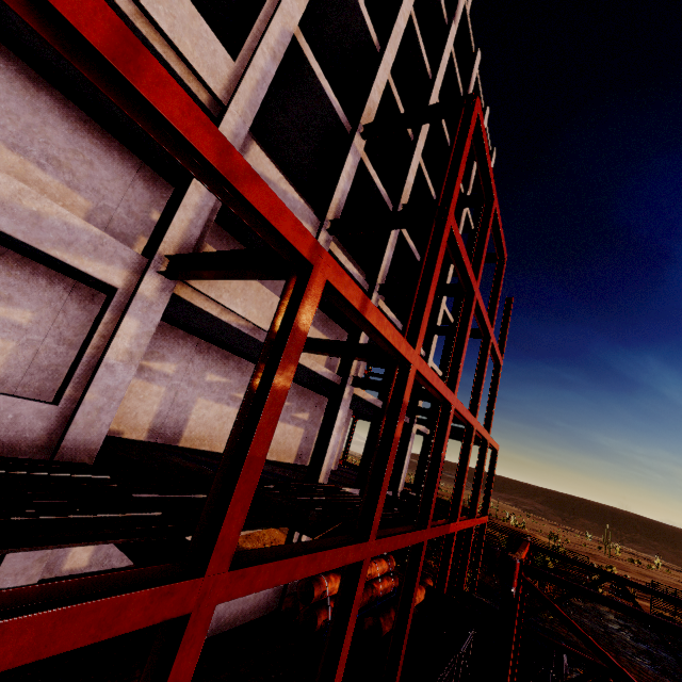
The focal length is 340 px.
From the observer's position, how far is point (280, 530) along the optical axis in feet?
54.4

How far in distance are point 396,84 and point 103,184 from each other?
15640 mm

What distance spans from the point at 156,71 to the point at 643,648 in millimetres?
29352

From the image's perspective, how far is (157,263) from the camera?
6.60 meters

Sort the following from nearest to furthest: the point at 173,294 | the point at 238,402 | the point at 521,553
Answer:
the point at 521,553
the point at 173,294
the point at 238,402

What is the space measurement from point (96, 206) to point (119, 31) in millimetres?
8555

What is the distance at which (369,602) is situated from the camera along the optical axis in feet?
42.0

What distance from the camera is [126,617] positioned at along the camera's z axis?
287 centimetres

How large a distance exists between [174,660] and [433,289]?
7.64 meters

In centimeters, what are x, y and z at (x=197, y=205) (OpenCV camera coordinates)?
(-302, -286, 718)

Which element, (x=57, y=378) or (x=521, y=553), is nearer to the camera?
(x=521, y=553)

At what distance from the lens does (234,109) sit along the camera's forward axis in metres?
7.69

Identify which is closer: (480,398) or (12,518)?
(12,518)

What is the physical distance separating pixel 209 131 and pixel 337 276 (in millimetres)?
2366

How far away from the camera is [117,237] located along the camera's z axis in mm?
9688

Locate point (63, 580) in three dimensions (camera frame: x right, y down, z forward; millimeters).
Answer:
(-2258, 1946, 2773)

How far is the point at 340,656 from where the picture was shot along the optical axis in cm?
615

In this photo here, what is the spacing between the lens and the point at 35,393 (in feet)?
28.0

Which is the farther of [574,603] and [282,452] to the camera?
[574,603]

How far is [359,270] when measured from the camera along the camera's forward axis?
20625mm

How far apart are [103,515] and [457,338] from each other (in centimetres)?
1047

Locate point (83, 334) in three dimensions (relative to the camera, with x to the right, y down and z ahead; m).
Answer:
(-6.97, -0.19, 9.24)

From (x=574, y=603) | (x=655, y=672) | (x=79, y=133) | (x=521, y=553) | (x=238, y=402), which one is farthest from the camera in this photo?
(x=574, y=603)
